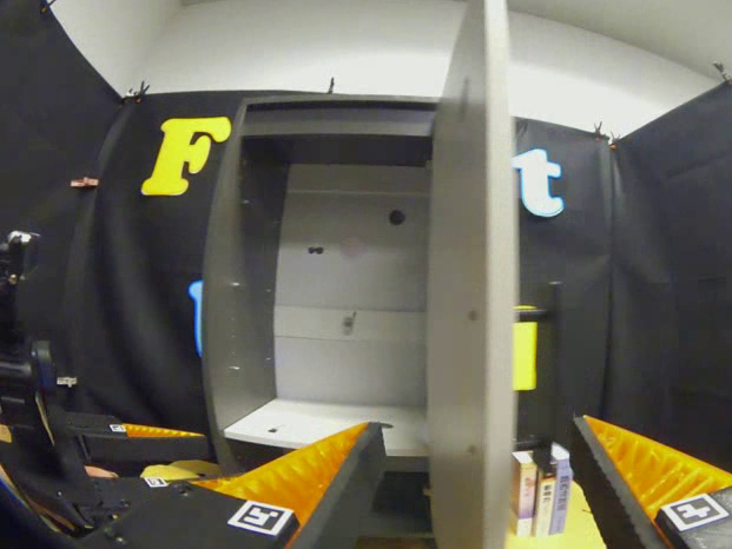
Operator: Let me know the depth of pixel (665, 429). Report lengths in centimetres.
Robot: Maybe 68.3 cm.
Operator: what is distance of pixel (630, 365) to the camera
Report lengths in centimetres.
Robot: It's 86.7 cm away.
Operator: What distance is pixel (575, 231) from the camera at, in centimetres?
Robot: Depth: 101.0 cm.
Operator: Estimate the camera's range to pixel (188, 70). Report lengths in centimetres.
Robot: Depth: 151.2 cm.
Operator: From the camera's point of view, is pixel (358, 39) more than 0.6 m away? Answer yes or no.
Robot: yes
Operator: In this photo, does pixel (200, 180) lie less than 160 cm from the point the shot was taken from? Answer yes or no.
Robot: yes
